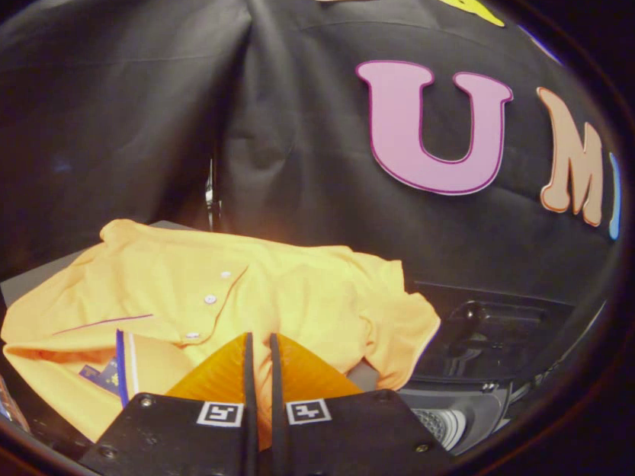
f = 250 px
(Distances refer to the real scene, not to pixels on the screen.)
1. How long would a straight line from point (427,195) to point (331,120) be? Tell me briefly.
Estimated: 0.26 m.
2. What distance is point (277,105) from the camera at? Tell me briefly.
Point (277,105) sits about 0.47 m away.
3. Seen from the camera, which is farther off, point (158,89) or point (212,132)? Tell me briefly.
Point (212,132) is further.
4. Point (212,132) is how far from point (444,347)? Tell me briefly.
Estimated: 0.72 m.
